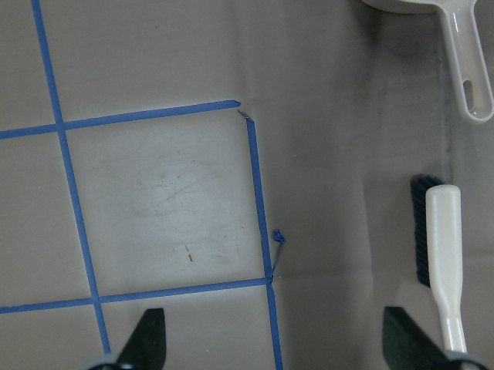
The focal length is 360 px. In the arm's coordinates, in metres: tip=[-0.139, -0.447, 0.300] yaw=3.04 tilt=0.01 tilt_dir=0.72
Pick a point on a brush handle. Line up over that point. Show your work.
Brush handle: pixel (443, 198)
Going straight down, the gripper lands at: (262, 201)
Error right in the image ≈ 0.206 m
Error up in the image ≈ 0.009 m
Image right, in the arm's axes = (cos(yaw), sin(yaw)) = (cos(3.04), sin(3.04)) = (-0.995, 0.101)
Image up, in the arm's axes = (-sin(yaw), cos(yaw)) = (-0.101, -0.995)
Move = error right × image right + error up × image up = 0.206 × (-0.995, 0.101) + 0.009 × (-0.101, -0.995) = (-0.206, 0.012) m
Target = tip + move = (-0.139, -0.447) + (-0.206, 0.012) = (-0.345, -0.435) m
Distance to move = √((-0.206)² + 0.012²) = 0.206 m
Lined up before moving (within 0.02 m)? 0.206 ≥ 0.02, so no
